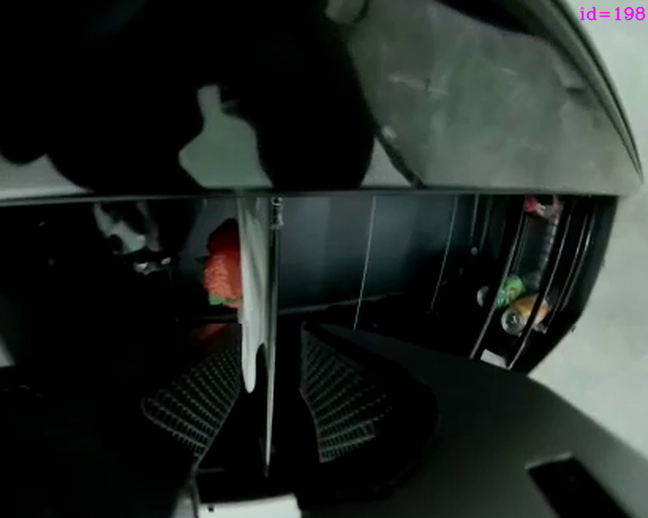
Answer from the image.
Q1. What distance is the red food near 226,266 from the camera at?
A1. 5.1 inches.

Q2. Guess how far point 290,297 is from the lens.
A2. 16.2 inches.

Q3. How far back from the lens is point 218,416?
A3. 3.4 inches.

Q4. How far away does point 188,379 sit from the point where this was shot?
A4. 2.6 inches.

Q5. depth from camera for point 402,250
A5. 18.0 inches.

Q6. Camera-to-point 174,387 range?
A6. 2.3 inches.

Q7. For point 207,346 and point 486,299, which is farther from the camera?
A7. Point 486,299.

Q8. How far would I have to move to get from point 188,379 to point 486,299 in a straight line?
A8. 24.0 inches.

